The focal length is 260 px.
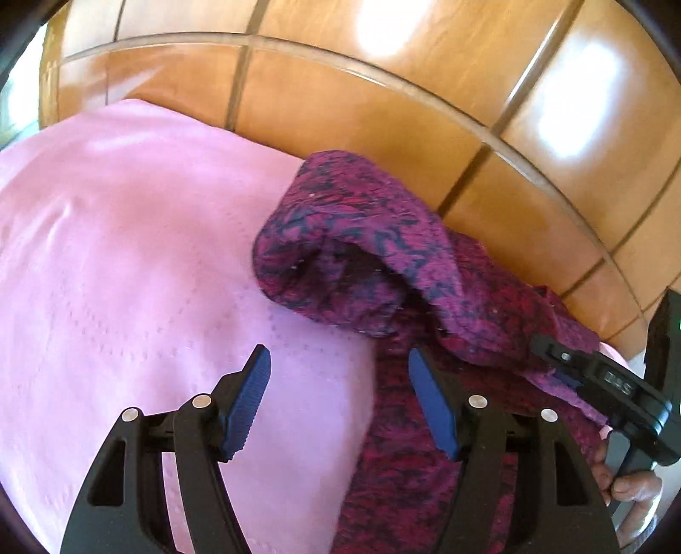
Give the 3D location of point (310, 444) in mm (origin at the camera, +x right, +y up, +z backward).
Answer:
(-16, -90, -124)

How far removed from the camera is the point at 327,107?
316 millimetres

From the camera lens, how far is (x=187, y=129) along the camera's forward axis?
26.8 cm

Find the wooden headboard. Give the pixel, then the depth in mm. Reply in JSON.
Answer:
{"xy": [383, 119], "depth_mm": 315}

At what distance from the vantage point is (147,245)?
15.5cm

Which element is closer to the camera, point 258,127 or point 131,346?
point 131,346

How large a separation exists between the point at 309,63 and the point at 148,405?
0.406 m

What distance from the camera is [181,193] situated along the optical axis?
0.649 feet

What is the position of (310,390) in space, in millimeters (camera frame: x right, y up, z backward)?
(-17, -64, -143)

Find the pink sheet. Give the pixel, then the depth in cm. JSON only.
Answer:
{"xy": [128, 264], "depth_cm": 14.0}

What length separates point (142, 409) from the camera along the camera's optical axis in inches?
3.86

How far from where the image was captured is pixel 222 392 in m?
0.077

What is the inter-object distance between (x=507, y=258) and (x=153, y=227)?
53.0cm

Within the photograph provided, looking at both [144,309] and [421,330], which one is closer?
[144,309]

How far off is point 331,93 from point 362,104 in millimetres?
47

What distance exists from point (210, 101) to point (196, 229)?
315 mm

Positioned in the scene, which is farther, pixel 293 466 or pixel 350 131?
pixel 350 131

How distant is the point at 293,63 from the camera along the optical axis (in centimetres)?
27.0

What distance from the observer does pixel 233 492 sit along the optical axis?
9.2 centimetres
